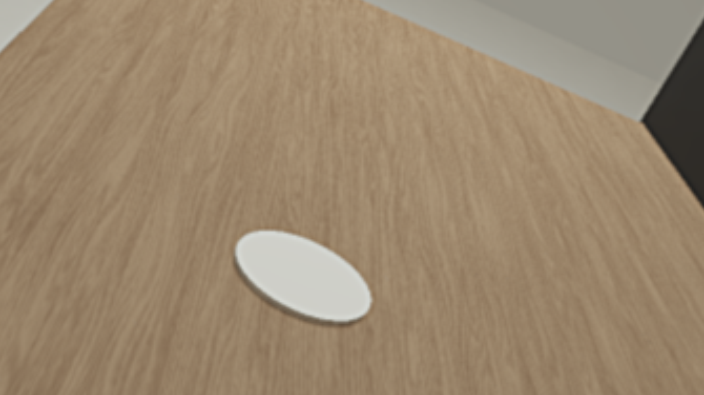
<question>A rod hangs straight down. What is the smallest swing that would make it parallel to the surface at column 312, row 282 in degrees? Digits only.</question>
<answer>90</answer>
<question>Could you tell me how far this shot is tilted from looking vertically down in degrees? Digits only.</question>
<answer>67</answer>
